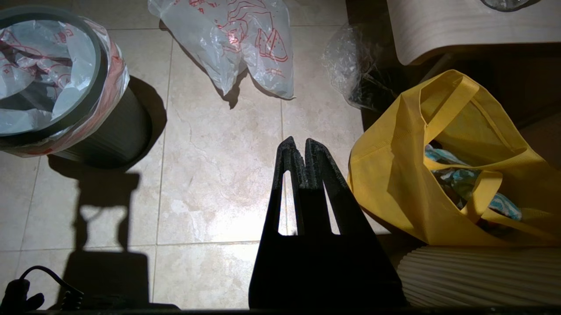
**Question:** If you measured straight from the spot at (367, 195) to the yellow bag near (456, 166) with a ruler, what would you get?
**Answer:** That's roughly 8.1 inches.

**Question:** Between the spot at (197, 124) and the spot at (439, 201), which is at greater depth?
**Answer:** The spot at (197, 124), it's more distant.

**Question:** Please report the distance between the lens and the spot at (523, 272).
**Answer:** Maybe 14.1 inches.

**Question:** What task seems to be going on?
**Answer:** It may be picking up plastic litter from the floor to put in the bin, though nothing is being held yet.

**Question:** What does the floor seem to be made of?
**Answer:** Pale, glossy tiles

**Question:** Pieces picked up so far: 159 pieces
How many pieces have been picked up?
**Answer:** 159 pieces

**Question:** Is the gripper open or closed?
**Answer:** The gripper looks nearly closed, with only a small gap between its fingertips.

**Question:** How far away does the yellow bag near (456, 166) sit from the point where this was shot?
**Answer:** It's about 18.0 inches away.

